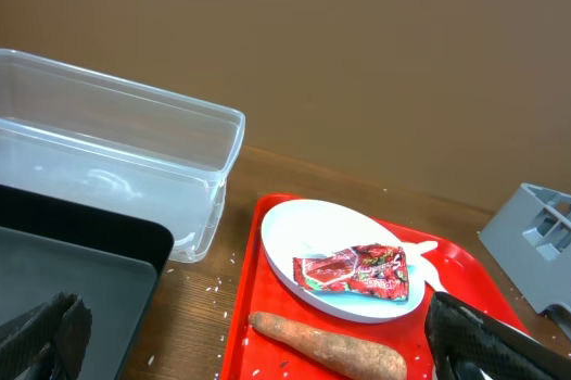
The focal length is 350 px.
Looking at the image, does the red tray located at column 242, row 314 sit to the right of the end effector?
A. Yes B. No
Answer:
B
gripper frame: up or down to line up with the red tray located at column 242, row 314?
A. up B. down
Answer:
B
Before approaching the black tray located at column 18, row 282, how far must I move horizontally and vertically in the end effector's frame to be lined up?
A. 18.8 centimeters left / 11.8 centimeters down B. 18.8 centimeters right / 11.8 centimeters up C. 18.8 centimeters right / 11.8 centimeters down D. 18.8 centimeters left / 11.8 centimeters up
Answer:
A
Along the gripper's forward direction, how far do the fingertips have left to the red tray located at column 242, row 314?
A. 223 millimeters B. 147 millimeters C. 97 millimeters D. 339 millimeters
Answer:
B
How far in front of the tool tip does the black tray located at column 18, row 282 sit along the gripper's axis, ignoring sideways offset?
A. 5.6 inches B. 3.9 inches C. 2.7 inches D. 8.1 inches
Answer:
A
